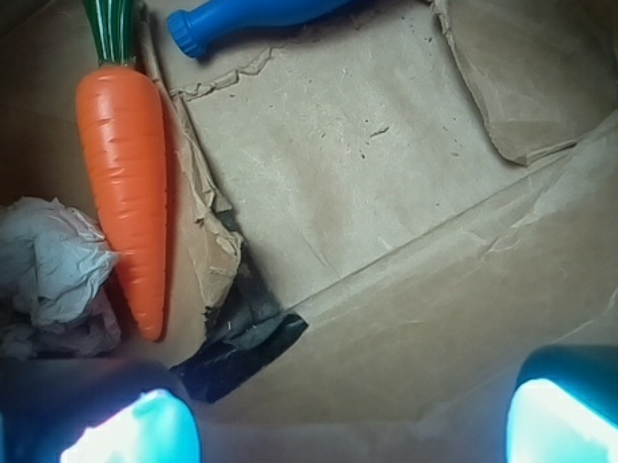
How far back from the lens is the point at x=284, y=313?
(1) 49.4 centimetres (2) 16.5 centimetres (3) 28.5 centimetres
(2) 16.5 centimetres
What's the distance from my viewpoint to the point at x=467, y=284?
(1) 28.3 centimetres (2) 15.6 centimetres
(2) 15.6 centimetres
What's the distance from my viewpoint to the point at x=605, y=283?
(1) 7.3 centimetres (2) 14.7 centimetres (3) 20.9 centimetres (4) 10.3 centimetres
(2) 14.7 centimetres
